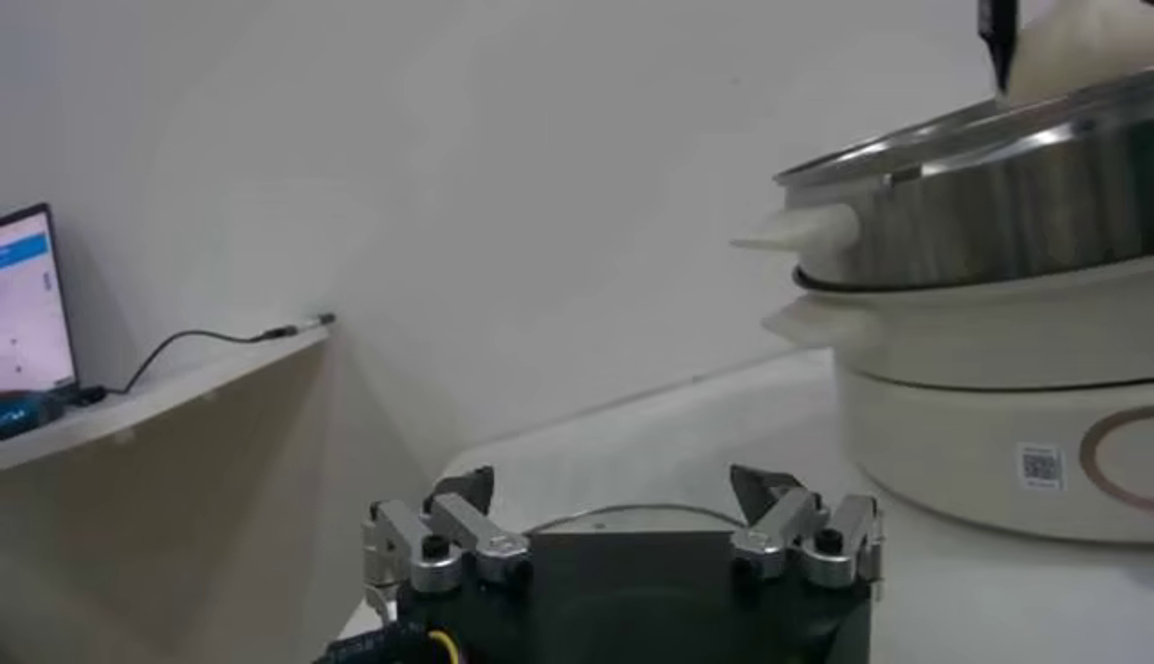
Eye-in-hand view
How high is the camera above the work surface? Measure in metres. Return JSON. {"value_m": 0.233}
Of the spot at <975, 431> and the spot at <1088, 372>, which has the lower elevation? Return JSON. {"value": "spot at <975, 431>"}
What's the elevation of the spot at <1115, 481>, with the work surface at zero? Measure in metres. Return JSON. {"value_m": 0.046}
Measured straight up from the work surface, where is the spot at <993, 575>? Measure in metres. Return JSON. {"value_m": 0.000}
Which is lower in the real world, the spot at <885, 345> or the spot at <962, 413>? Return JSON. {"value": "spot at <962, 413>"}
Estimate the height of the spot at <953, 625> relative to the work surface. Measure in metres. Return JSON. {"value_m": 0.000}
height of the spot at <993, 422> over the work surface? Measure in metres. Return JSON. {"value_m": 0.073}
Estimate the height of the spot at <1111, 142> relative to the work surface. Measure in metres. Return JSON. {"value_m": 0.195}
